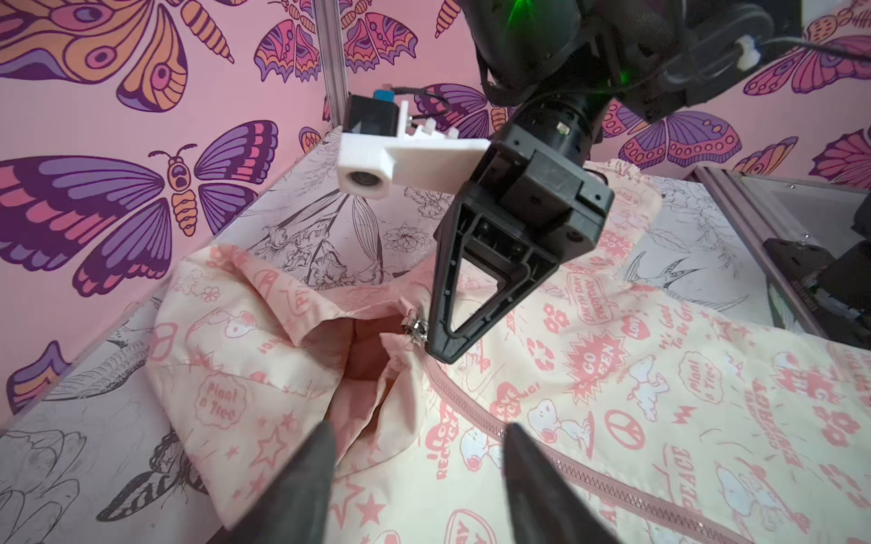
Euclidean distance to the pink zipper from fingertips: 24 centimetres
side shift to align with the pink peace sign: right: 17 centimetres
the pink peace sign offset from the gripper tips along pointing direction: 11 centimetres
